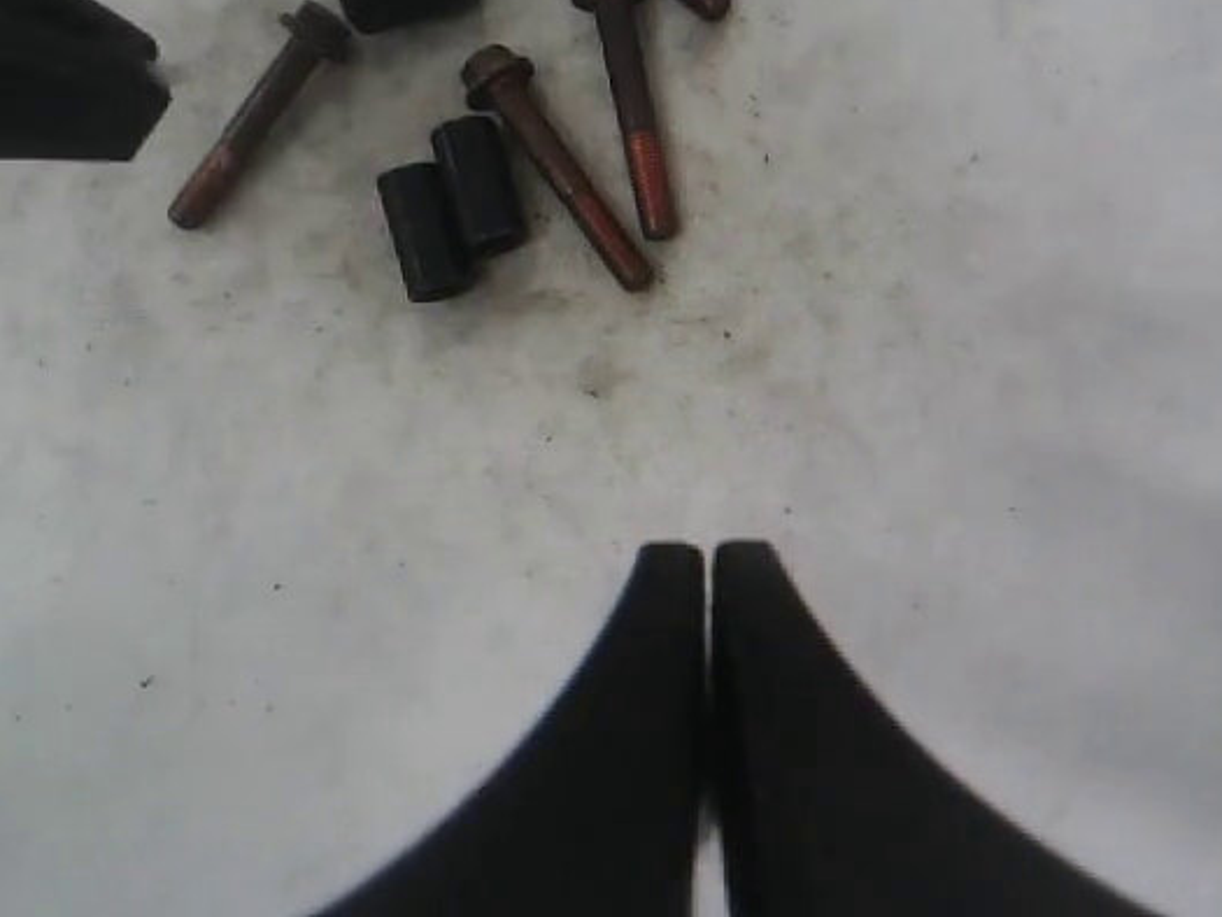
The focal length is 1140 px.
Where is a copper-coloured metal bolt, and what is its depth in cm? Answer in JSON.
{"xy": [496, 77], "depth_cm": 29.7}
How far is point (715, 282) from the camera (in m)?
0.29
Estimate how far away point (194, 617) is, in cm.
31.7
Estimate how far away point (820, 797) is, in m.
0.07
